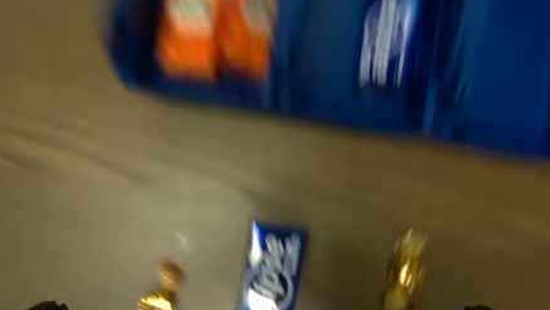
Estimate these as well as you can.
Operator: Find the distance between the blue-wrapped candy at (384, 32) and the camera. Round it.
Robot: 32 cm
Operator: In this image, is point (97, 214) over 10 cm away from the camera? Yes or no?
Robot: Yes
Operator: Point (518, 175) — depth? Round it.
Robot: 30 cm
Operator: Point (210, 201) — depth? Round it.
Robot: 31 cm
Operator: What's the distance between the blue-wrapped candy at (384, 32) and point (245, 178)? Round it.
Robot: 15 cm
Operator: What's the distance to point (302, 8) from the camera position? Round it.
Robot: 32 cm
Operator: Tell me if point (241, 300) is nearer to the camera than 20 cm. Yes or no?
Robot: No
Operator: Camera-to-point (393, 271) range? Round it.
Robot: 29 cm
